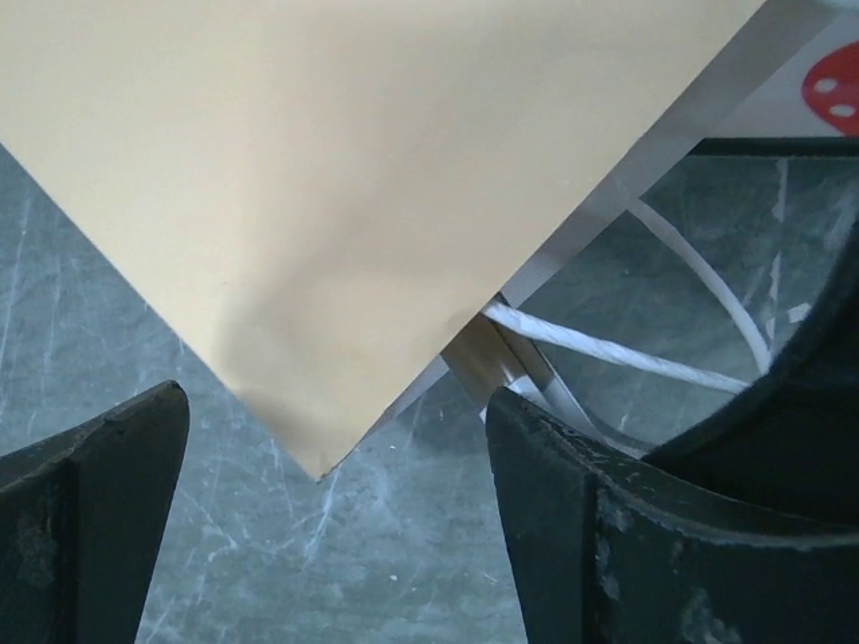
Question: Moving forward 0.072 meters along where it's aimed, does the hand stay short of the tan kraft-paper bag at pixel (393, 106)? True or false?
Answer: False

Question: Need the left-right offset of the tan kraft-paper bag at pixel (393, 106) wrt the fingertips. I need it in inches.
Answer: 0.5 inches right

